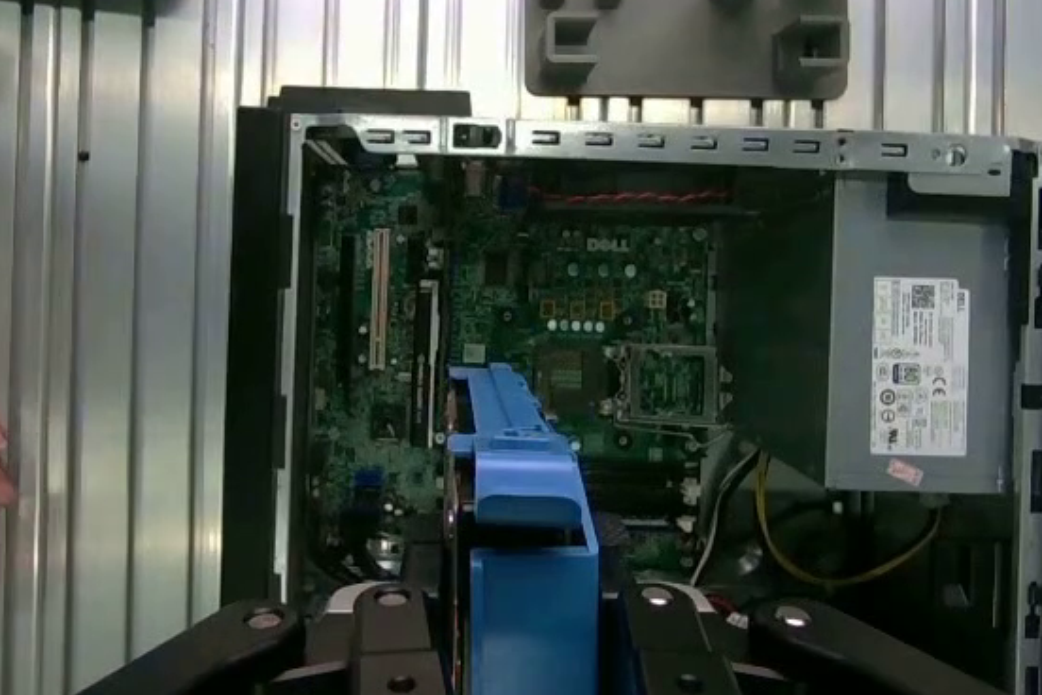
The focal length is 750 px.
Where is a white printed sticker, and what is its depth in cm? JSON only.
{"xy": [922, 316], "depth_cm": 32.6}
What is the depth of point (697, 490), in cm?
45.1
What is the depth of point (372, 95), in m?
0.34
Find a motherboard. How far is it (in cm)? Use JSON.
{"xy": [463, 269], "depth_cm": 46.9}
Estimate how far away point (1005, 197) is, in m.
0.32
